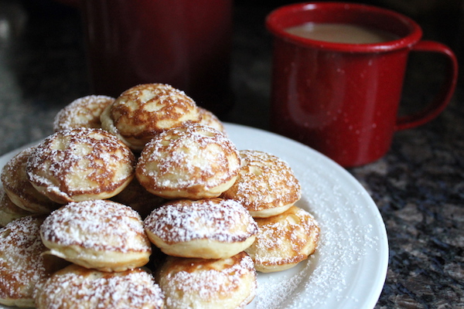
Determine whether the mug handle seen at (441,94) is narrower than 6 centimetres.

Yes.

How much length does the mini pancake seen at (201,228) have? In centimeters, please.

About 4.8 centimetres.

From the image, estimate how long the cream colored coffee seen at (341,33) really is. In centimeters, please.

About 6.6 centimetres.

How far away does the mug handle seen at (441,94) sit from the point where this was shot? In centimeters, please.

About 43.4 centimetres.

